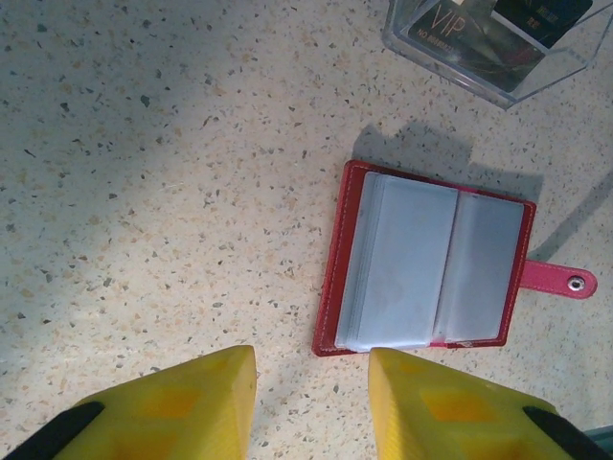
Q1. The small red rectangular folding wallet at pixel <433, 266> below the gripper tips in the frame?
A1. no

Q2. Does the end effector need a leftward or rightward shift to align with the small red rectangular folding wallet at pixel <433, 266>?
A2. right

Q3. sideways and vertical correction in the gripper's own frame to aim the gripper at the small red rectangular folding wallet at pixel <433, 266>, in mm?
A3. 69 to the right, then 43 down

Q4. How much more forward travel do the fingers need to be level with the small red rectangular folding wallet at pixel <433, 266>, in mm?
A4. 114

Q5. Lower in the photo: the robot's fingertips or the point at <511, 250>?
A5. the robot's fingertips

